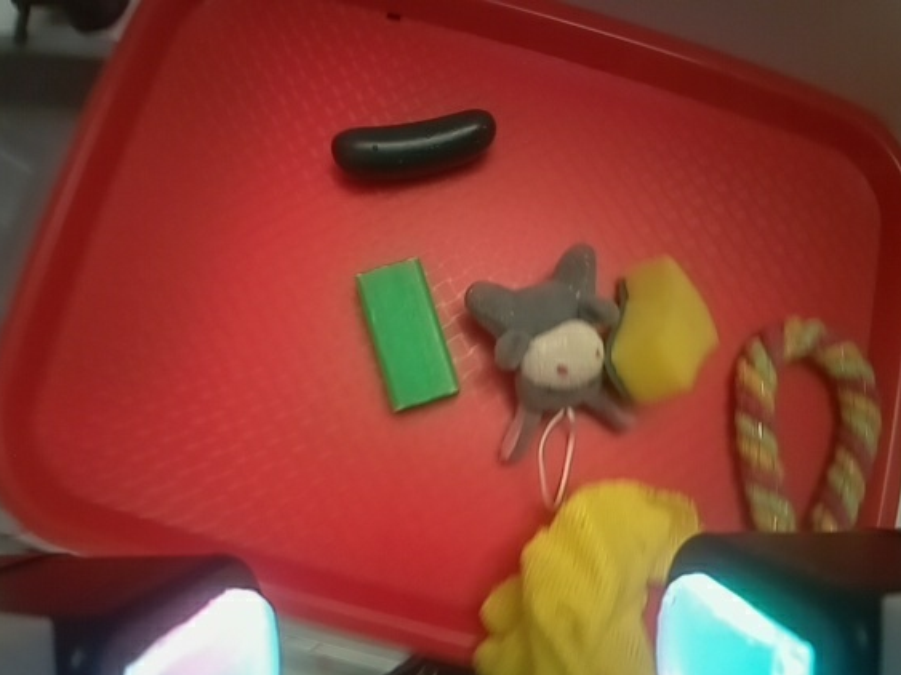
Grasp planning: width of the green block?

~28 mm

Longest visible extent of the green block?

~60 mm

In this picture, how far from the camera is the green block?

~224 mm

